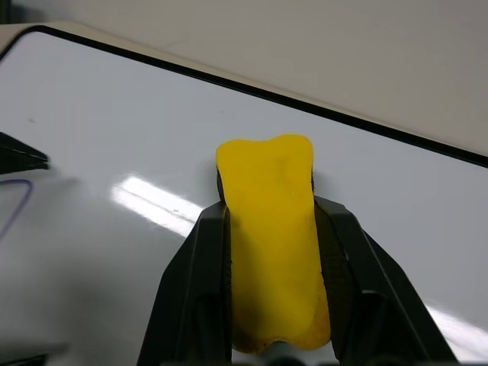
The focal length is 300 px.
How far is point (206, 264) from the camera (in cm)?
6.9
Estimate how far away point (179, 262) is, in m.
0.072
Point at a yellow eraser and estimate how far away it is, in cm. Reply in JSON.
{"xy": [278, 290], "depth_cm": 8.8}
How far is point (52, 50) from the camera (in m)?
0.167
